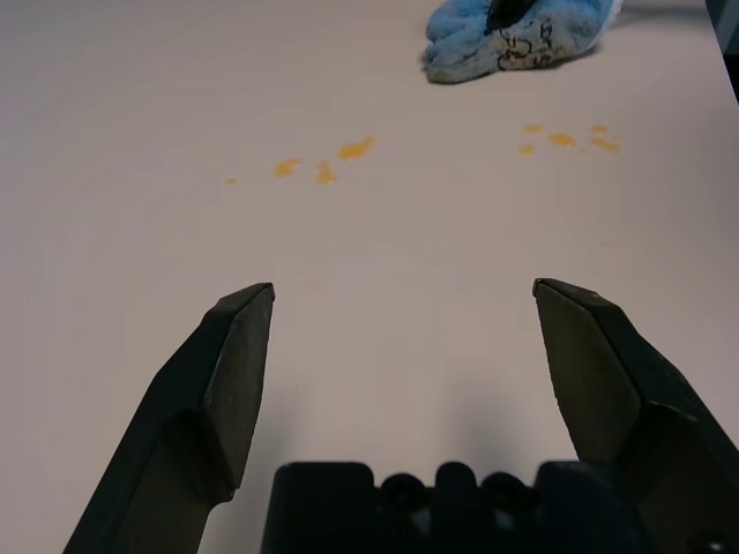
Question: What's the spatial distance between point (x=164, y=443) and point (x=258, y=343)?
(A) 8.4 cm
(B) 1.9 cm
(C) 0.9 cm
(D) 4.0 cm
Answer: D

Question: How far back from the lens is point (x=76, y=509)?
(A) 15.7 cm
(B) 7.3 cm
Answer: A

Question: How far away does point (x=549, y=60) sit from the point where this was shot?
(A) 21.1 cm
(B) 38.1 cm
Answer: B

Question: Need the closer of point (x=258, y=343) and point (x=148, y=468) to the camera.
(A) point (x=148, y=468)
(B) point (x=258, y=343)
Answer: A

Question: Say which is more distant from the camera: point (x=447, y=456) or point (x=461, y=39).
(A) point (x=447, y=456)
(B) point (x=461, y=39)
Answer: B

